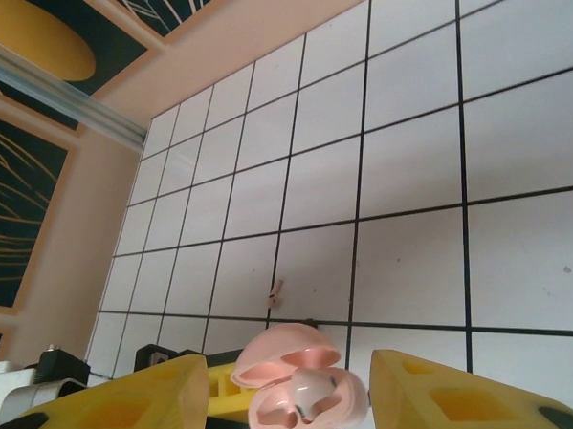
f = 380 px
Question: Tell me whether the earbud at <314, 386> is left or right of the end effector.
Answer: Right

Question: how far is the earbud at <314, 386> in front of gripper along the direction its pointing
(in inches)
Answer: Roughly 1.2 inches

